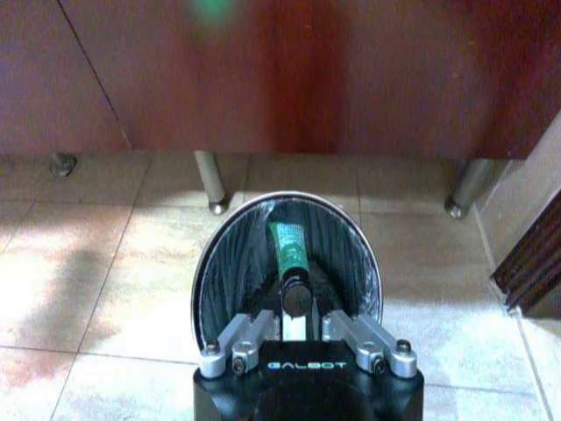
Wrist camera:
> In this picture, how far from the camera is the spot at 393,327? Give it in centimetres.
Around 63.5 centimetres.
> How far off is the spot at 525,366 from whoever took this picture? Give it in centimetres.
Around 58.7 centimetres.
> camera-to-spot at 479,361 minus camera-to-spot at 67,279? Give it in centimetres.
Around -14.8 centimetres.
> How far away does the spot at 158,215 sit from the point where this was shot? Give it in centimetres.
Around 82.7 centimetres.
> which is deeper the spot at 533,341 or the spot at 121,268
The spot at 121,268.
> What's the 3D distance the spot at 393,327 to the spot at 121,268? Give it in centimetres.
Around 68.7 centimetres.
